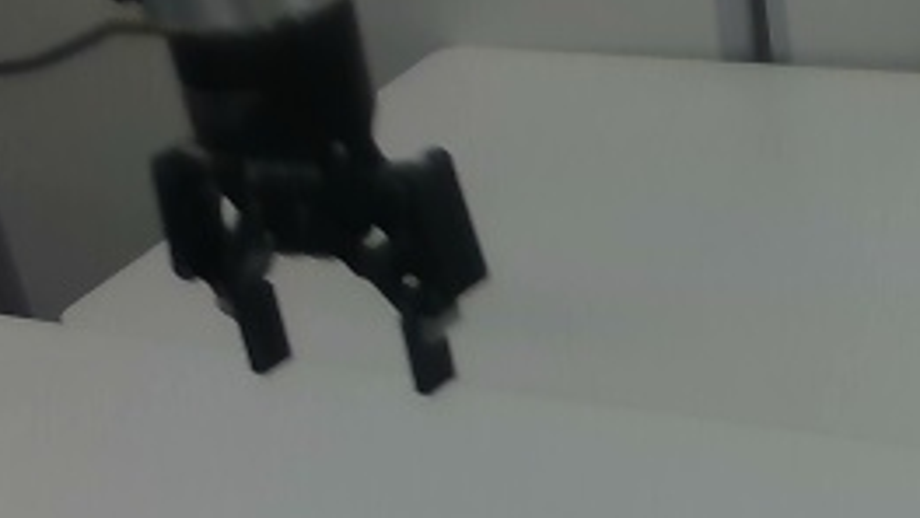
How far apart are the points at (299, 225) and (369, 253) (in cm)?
3.7
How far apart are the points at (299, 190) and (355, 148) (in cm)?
3.5
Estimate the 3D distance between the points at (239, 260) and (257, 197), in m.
0.038
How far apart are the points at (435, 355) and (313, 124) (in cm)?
10.9
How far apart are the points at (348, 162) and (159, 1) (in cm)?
9.4
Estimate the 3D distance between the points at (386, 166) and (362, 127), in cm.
1.8
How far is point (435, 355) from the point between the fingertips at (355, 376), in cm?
5.7
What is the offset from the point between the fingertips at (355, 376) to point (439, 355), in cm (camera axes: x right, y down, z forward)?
4.2, -0.6, -4.1
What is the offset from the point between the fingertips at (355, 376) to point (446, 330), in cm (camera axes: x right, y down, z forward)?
4.4, -1.6, -4.0
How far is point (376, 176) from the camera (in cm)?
85.3
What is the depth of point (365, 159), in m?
0.856
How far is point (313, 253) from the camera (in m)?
0.884
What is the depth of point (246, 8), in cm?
80.1
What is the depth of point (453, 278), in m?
0.856
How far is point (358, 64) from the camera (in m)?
0.847
